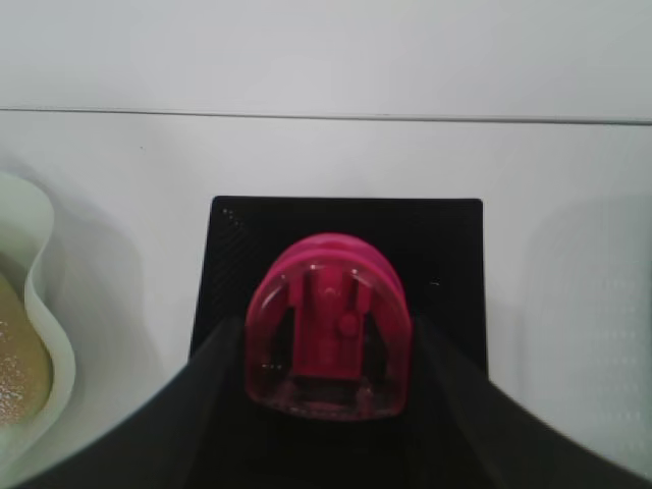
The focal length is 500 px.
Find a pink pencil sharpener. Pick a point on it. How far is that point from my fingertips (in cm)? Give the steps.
Where the fingertips would meet: pixel (322, 329), depth ≈ 12.1 cm
Pink pencil sharpener: pixel (328, 326), depth ≈ 10.8 cm
Ahead = object depth − fingertip depth = 10.8 − 12.1 = -1.3 cm
Right of the fingertips ≈ 0.1 cm
Down from the fingertips ≈ -0.3 cm
Straight-line distance = √(ahead² + right² + down²) = √((-1.3)² + 0.1² + (-0.3)²) = 1.3 cm
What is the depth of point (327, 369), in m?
0.108
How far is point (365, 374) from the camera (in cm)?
10.7
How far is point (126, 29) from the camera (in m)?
0.298
